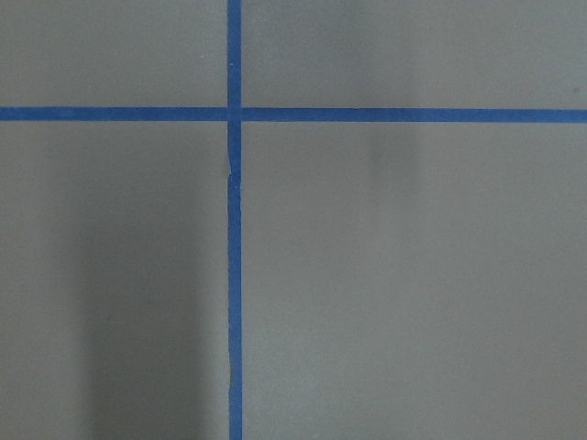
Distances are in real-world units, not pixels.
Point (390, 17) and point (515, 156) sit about 0.149 metres from each other.
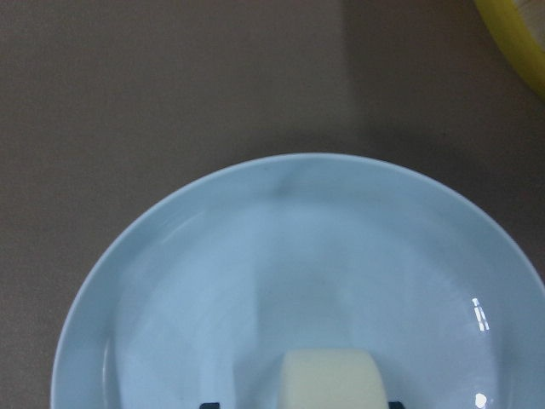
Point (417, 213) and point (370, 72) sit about 0.059 metres from each other.
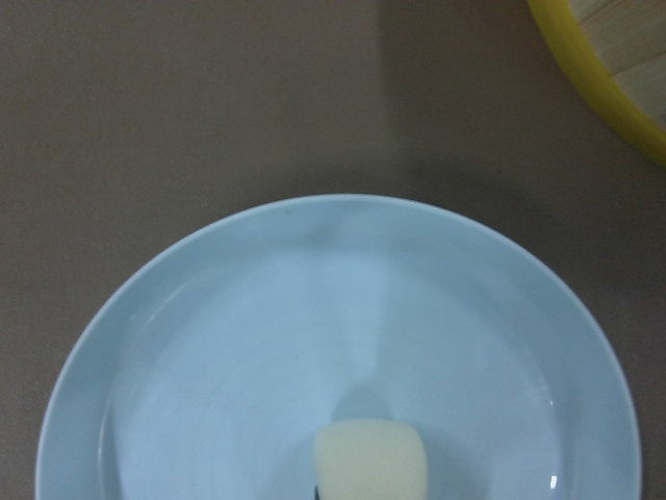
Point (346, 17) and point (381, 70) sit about 0.026 metres from each other.
